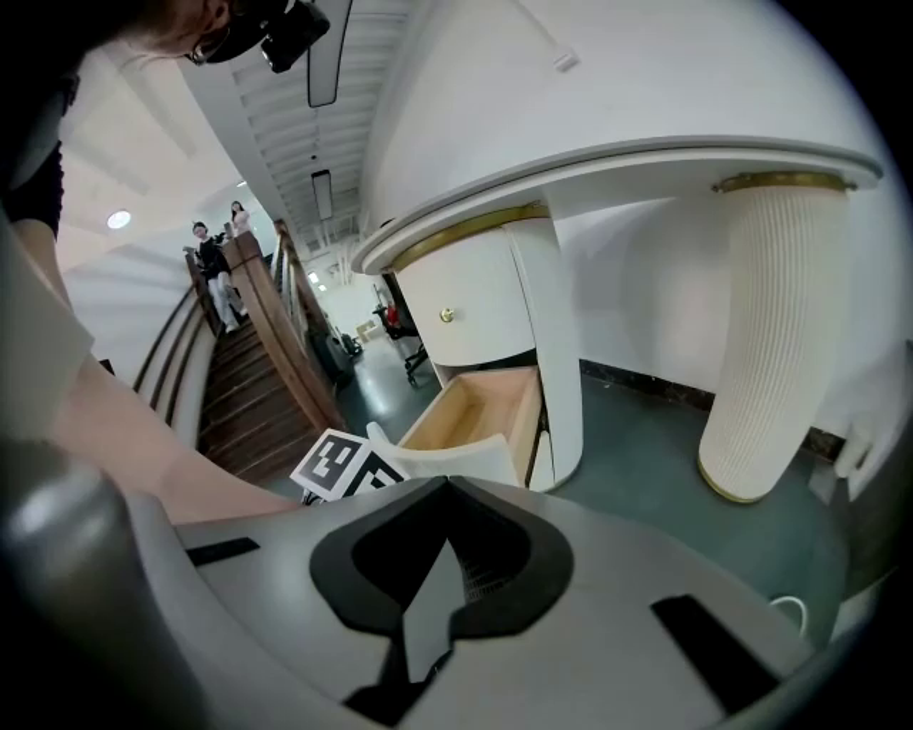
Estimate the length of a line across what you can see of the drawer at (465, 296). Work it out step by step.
True size: about 20.8 cm
Opposite edges: (448, 245), (487, 360)
Size in pixels = sqrt((487 - 448)^2 + (360 - 245)^2) = 121 px
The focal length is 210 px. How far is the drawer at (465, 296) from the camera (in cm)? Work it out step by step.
Distance = focal length * true size / size in pixels = 210 * 20.8 / 121 = 36.1 cm
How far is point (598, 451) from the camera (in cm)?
60.6
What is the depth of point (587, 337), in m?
0.876
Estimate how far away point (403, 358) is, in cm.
254.0
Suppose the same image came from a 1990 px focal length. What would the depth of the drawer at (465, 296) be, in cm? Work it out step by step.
Distance = focal length * true size / size in pixels = 1990 * 20.8 / 121 = 342.1 cm
